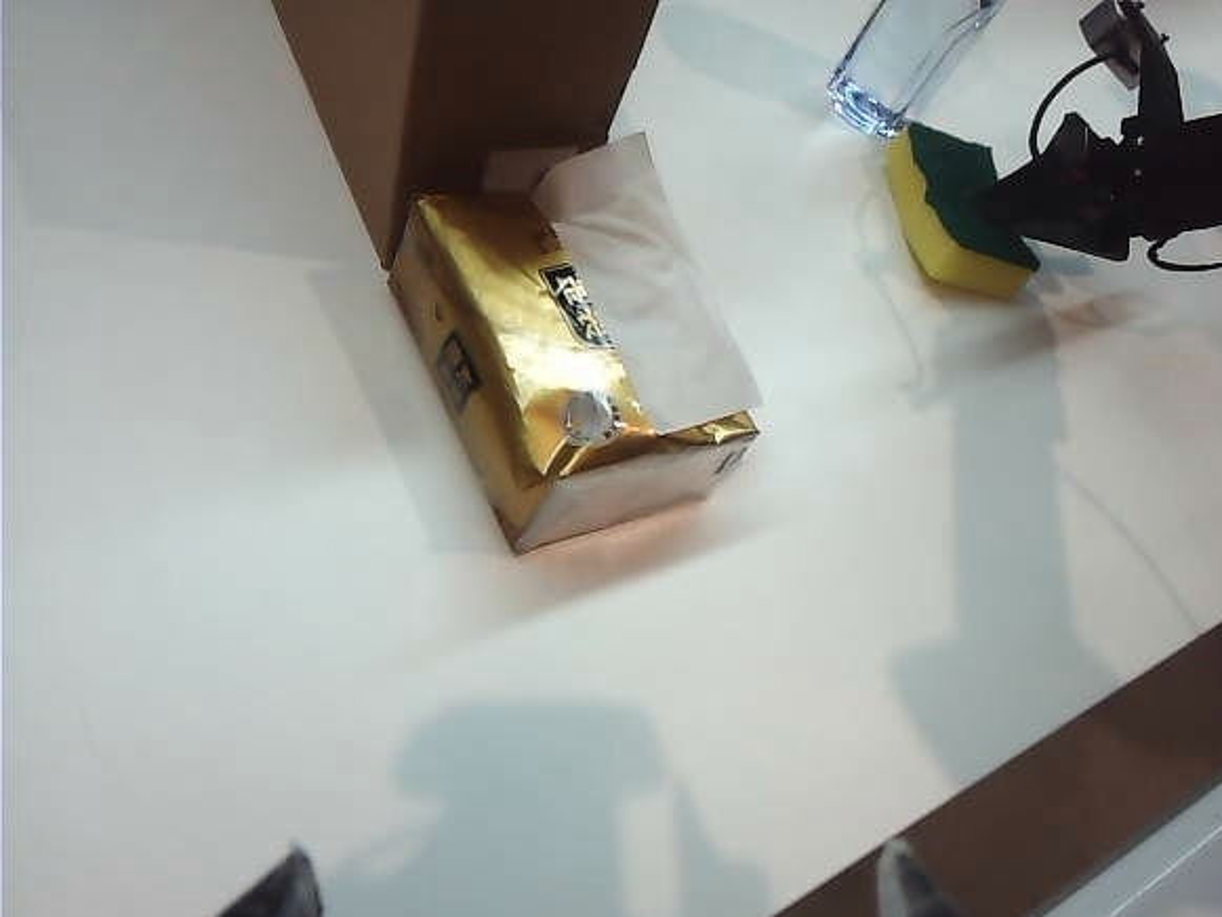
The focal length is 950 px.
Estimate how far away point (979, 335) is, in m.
0.565
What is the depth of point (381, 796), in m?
0.322
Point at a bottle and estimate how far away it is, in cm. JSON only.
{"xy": [909, 43], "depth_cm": 56.1}
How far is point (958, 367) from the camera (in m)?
0.546
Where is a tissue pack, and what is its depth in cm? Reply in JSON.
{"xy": [573, 461], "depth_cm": 34.4}
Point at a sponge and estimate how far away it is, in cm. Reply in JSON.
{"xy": [937, 169], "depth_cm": 57.1}
